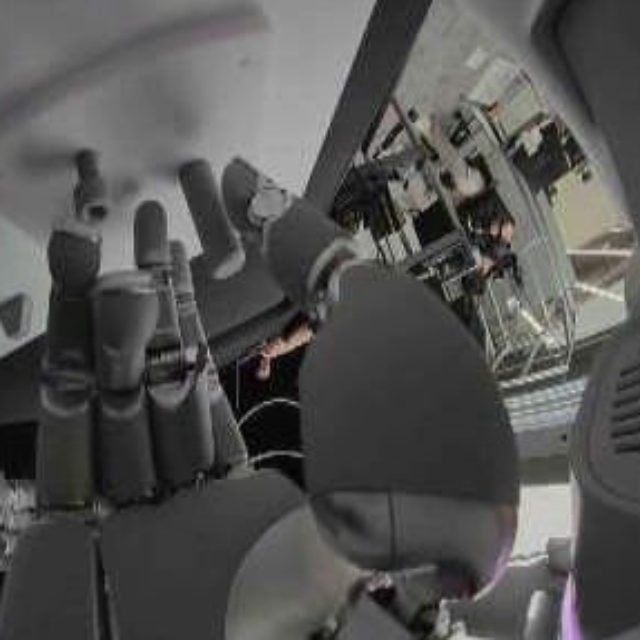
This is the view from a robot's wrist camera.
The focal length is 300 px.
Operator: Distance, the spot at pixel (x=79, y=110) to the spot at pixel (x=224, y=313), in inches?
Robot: 16.0 inches.
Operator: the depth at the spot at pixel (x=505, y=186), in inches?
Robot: 96.2 inches.
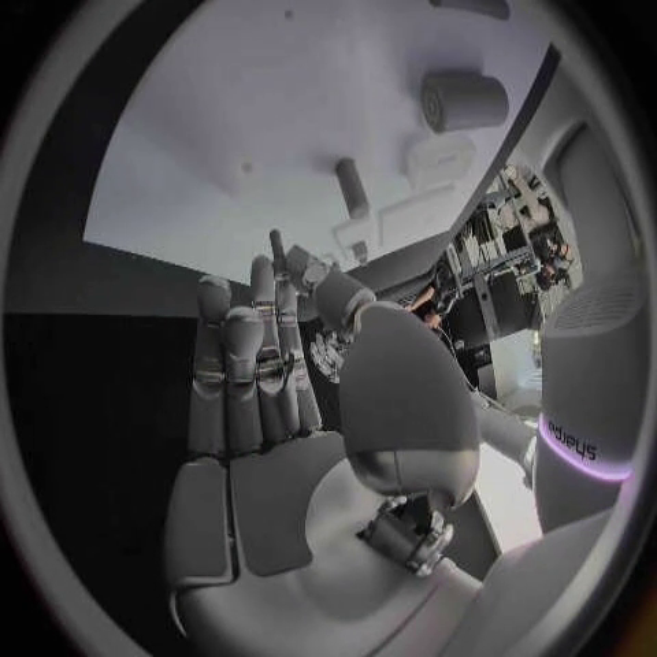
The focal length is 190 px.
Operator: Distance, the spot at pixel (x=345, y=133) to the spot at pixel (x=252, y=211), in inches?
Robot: 3.7 inches.
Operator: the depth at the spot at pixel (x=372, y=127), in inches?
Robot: 4.0 inches.
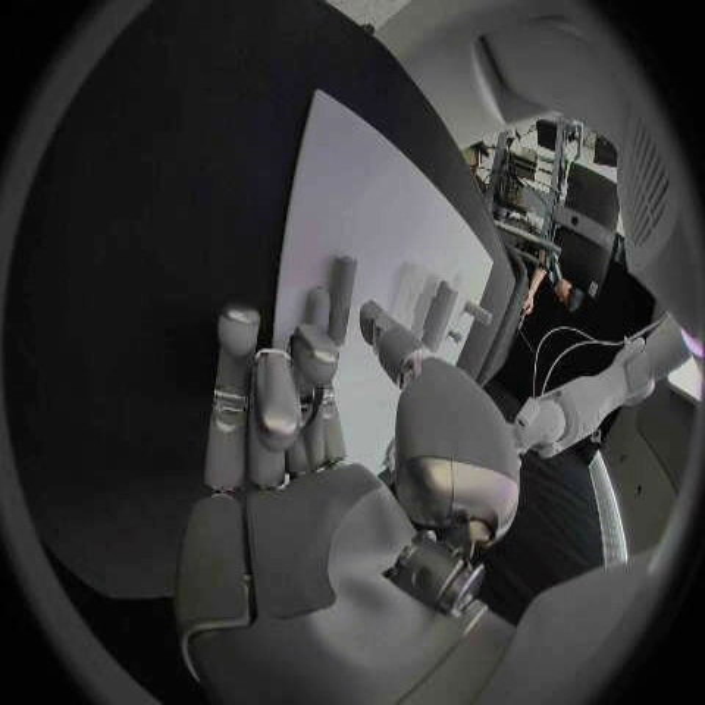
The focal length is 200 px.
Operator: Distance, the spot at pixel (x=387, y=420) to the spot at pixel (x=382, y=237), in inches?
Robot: 8.1 inches.
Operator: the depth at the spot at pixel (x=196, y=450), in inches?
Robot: 5.1 inches.
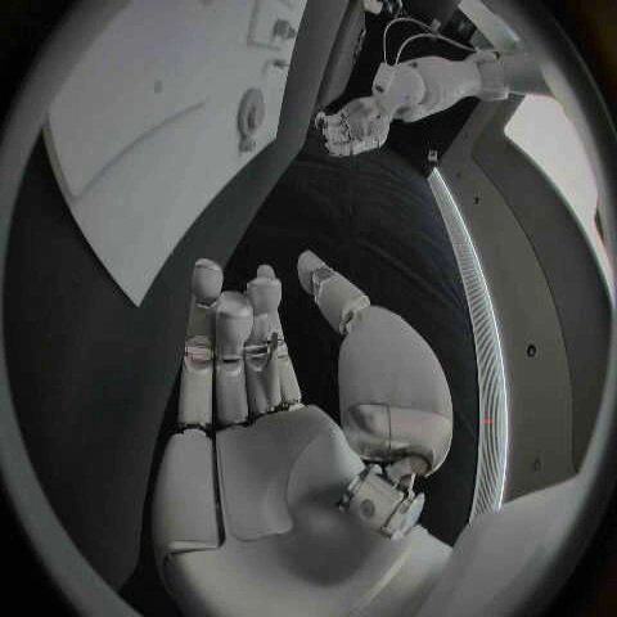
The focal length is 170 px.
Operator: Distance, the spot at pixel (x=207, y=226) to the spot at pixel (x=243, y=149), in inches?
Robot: 4.5 inches.
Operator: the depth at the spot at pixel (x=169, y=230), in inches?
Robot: 5.6 inches.
